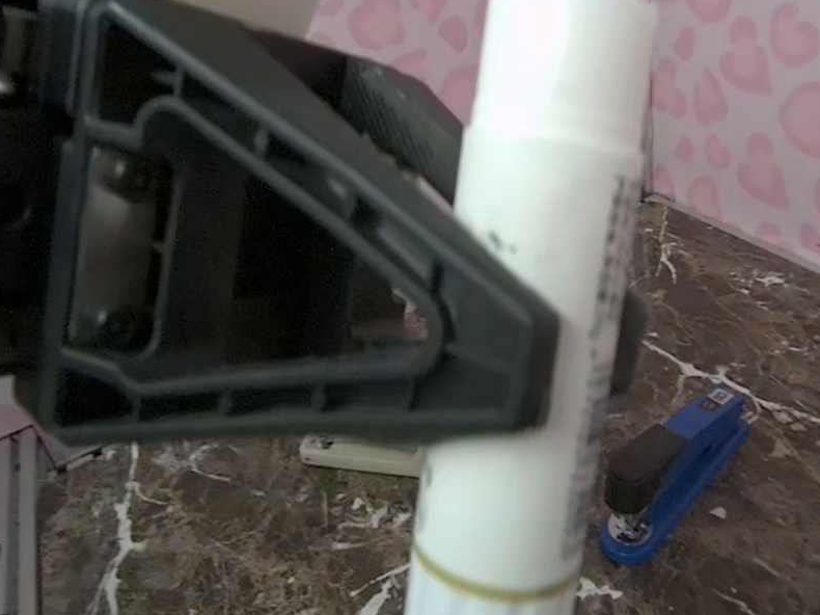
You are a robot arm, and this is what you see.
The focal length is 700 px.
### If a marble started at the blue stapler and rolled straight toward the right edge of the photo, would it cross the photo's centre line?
No.

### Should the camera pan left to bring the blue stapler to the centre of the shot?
No.

